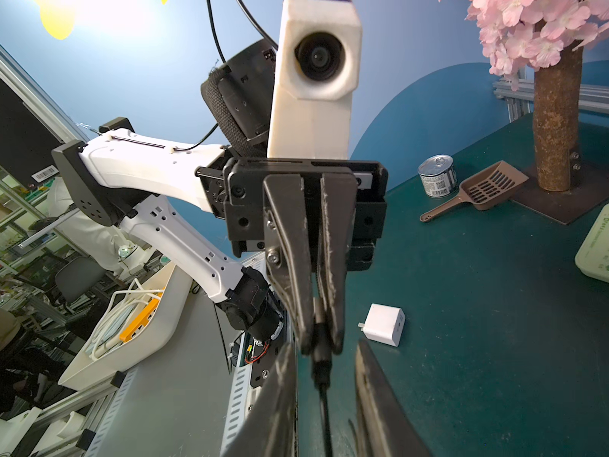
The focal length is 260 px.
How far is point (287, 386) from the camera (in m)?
0.07
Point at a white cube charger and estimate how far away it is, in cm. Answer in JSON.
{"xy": [381, 327], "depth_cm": 39.9}
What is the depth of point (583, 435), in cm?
24.9
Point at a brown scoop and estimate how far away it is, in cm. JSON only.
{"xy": [488, 187], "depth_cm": 54.2}
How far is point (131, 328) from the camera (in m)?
0.68
